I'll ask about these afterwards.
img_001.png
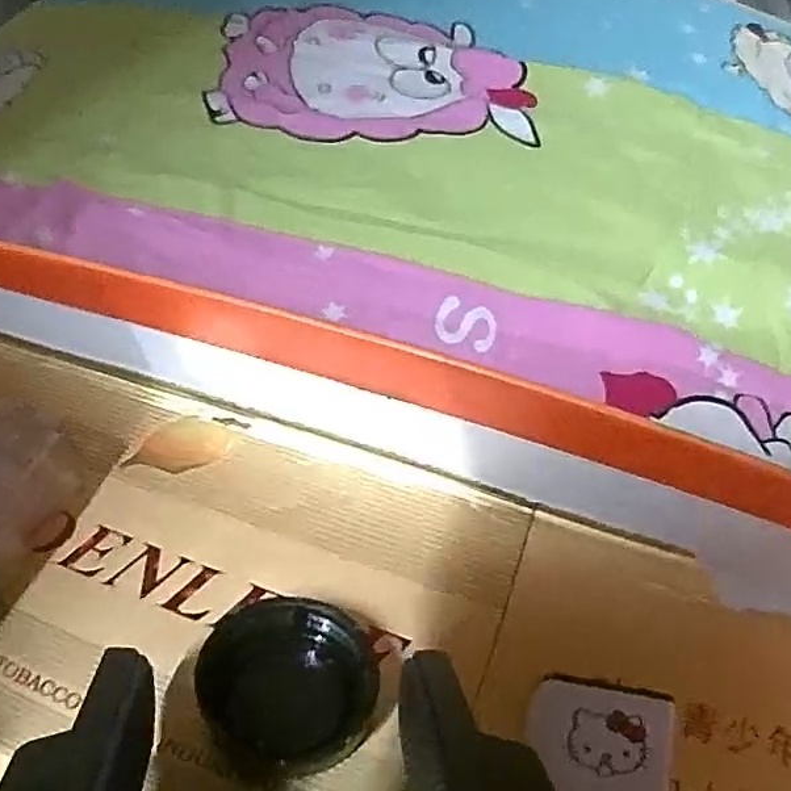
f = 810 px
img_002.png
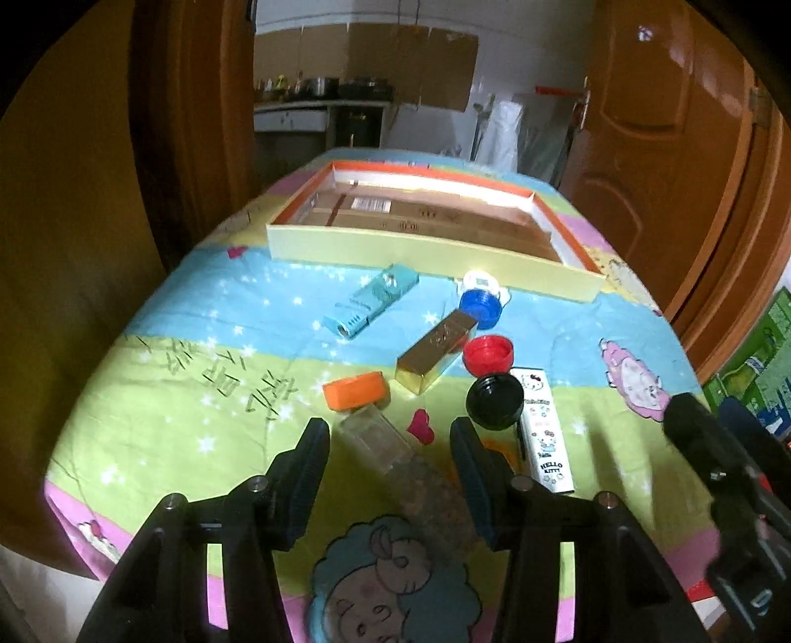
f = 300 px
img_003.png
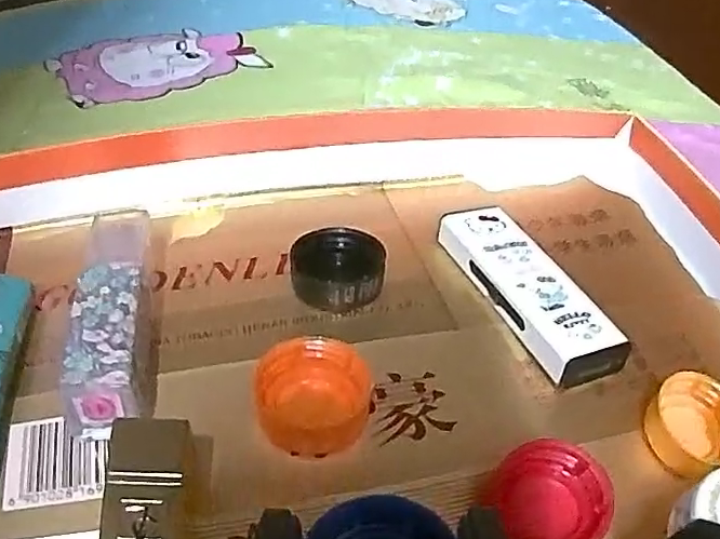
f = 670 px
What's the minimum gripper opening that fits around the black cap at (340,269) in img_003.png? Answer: About 1.2 in, judging by the image.
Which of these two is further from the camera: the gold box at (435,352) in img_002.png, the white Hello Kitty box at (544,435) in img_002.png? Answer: I think the gold box.
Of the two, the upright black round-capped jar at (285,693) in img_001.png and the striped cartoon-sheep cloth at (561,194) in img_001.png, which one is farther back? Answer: I'd go with the striped cartoon-sheep cloth.
